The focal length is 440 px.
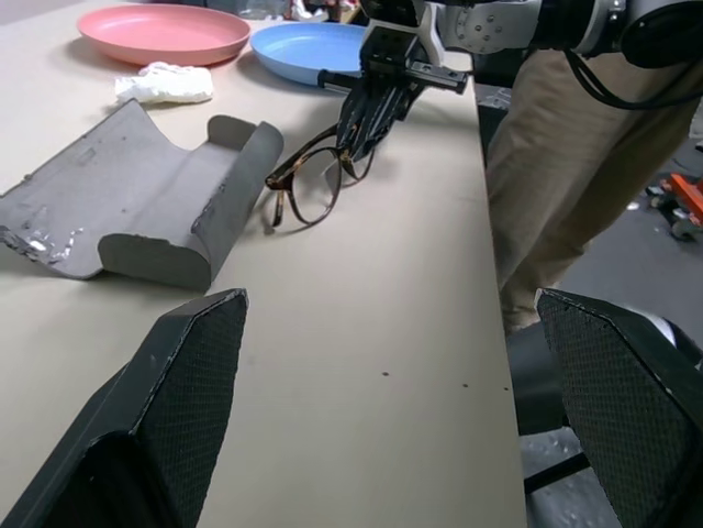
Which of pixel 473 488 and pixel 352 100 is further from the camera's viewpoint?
pixel 352 100

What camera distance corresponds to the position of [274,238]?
0.266 metres

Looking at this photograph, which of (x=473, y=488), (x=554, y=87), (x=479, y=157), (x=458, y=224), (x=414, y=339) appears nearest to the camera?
(x=473, y=488)

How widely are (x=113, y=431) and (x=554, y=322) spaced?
0.087m

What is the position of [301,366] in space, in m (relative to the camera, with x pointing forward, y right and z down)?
(0.198, -0.023, 0.046)

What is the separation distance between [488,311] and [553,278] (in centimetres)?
82.3

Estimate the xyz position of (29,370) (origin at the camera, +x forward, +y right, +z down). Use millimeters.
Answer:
(183, -137, 44)

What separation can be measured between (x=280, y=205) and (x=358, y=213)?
0.052 metres

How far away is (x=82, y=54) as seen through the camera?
481mm

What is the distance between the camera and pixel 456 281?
0.832 ft

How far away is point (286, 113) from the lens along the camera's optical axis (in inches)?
15.79

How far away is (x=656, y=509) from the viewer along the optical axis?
6.4 cm

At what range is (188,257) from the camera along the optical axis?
0.706 ft

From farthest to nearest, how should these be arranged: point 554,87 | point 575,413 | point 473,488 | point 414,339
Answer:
point 554,87 > point 414,339 > point 473,488 > point 575,413

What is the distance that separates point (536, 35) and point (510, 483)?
13.72 inches

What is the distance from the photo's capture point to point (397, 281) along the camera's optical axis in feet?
0.814

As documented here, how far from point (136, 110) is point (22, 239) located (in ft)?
0.451

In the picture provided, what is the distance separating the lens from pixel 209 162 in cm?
31.8

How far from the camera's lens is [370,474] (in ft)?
0.537

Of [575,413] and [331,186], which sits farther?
[331,186]

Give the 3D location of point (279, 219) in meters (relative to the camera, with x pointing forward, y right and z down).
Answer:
(0.276, -0.045, -0.030)

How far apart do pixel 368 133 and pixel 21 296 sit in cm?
22.9
